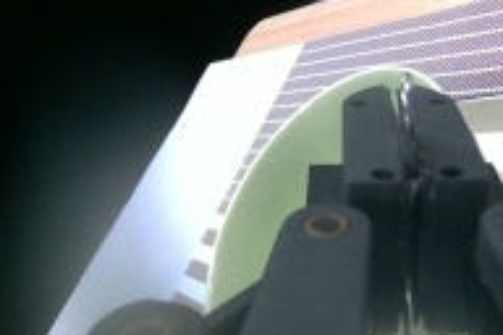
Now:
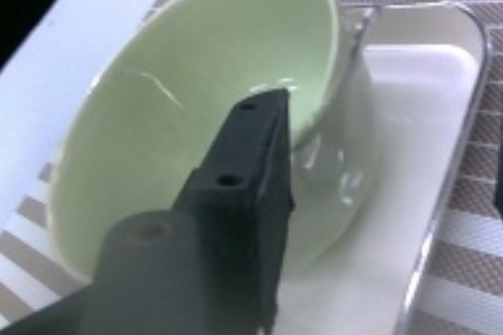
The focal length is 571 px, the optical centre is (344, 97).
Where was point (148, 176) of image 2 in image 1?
hidden
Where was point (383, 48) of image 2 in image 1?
[501, 134]
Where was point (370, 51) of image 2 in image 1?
[488, 137]
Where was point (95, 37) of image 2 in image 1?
[226, 136]
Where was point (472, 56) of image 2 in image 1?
out of view
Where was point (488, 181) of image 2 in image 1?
out of view
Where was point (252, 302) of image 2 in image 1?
on the gripper
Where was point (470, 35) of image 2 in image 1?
out of view
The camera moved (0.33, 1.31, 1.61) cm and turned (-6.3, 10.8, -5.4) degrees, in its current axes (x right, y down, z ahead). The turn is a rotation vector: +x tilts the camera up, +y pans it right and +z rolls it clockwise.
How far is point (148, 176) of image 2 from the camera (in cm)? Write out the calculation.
Match in image 1: hidden, so can't triangulate
Estimated depth: about 22.5 cm
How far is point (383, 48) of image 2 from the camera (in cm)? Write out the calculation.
Match in image 1: (501, 134)
Lens distortion: small
With the camera's turn undone = (501, 134) rotated by (6.3, -10.8, 5.4) degrees = (388, 80)
Parallax in y = 80 - 48 = 32 px
Pixels from centre = 80 - 97 = -17 px
Depth = (focal length * move down - pixels from centre * move ahead) / parallax = (571 * 1.31 - (-17) * 1.61) / 32 = (748.01 - (-27.37)) / 32 = 775.38 / 32 = 24.2 cm
